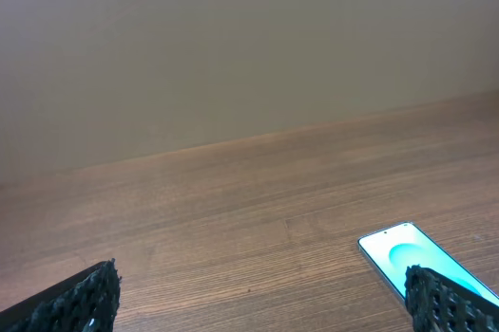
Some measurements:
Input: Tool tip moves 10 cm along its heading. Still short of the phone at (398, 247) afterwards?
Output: Yes
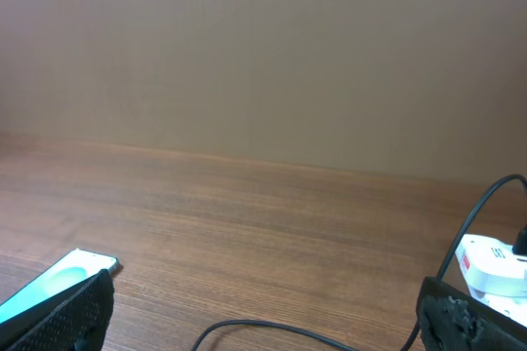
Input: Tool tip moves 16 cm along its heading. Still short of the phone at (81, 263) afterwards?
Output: Yes
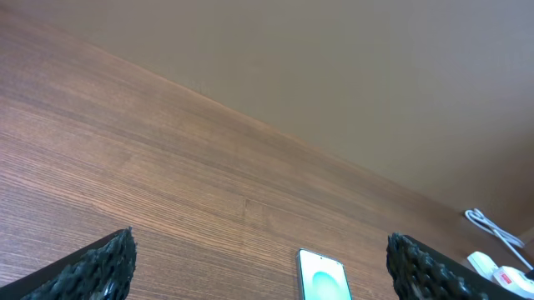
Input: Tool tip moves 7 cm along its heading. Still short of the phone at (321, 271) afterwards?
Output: Yes
